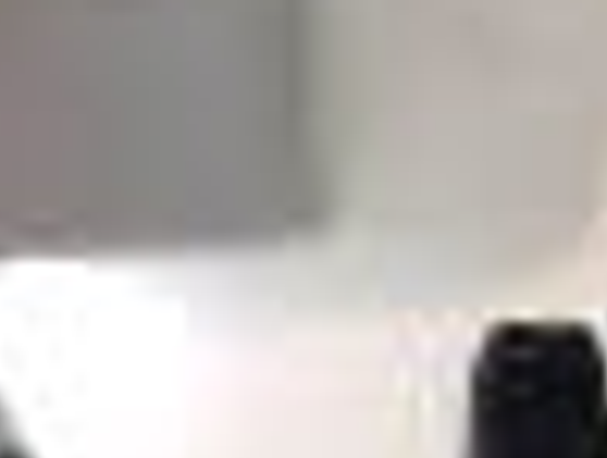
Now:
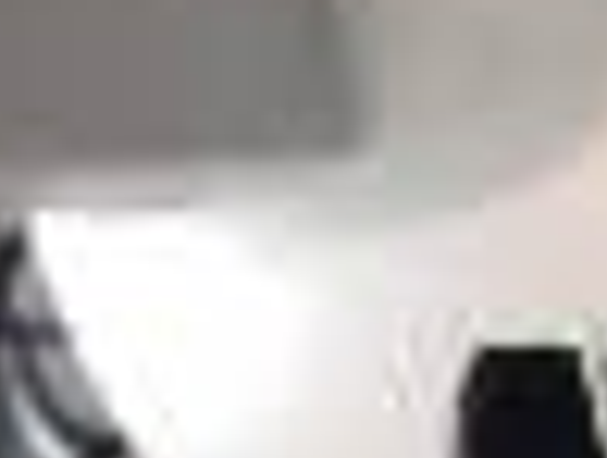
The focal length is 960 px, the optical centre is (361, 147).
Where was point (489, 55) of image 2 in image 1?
[470, 166]
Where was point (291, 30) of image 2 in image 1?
[270, 117]
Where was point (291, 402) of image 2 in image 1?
out of view
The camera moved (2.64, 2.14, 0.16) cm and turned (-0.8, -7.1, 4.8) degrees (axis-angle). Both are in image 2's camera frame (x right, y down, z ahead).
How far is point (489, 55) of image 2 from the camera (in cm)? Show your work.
In image 1: (470, 166)
Lens distortion: small
Without the rotation = (470, 166) rotated by (0.8, 7.1, -4.8) degrees = (593, 138)
Parallax in x = 593 − 489 = 104 px
Pixels from centre = 593 − 361 = 232 px
Depth = (focal length × move right − pixels from centre × move ahead) / parallax = (960 × 2.64 − 232 × 0.16) / 104 = (2534.4 − 37.12) / 104 = 2497.28 / 104 = 24.0 cm
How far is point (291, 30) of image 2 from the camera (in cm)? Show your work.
In image 1: (270, 117)
Lens distortion: small
Without the rotation = (270, 117) rotated by (0.8, 7.1, -4.8) degrees = (386, 106)
Parallax in x = 386 − 291 = 95 px
Pixels from centre = 386 − 361 = 25 px
Depth = (focal length × move right − pixels from centre × move ahead) / parallax = (960 × 2.64 − 25 × 0.16) / 95 = (2534.4 − 4) / 95 = 2530.4 / 95 = 26.6 cm
